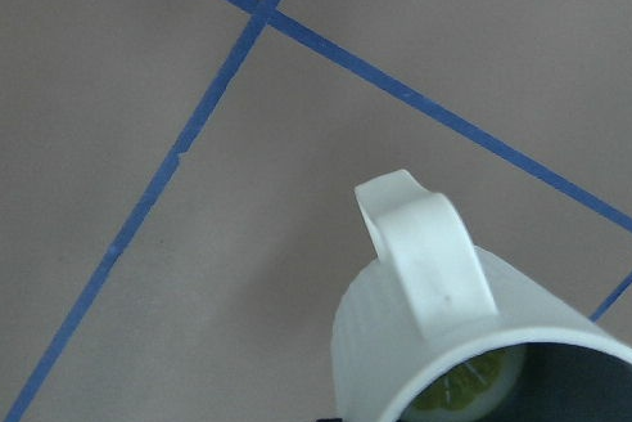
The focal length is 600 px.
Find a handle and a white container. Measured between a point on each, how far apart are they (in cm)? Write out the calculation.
Handle: at (418, 232), depth ≈ 15.1 cm
White container: at (438, 302), depth ≈ 14.1 cm
Gap in the image plane ≈ 1.5 cm
Depth gap = 15.1 - 14.1 = 1.0 cm
Straight-line distance = √(gap in the image plane² + depth gap²) = √(1.5² + 1.0²) = 1.8 cm
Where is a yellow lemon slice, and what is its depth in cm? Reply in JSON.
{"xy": [478, 384], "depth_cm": 20.2}
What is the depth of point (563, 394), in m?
0.183
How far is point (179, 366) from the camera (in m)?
0.440
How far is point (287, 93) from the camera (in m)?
0.363
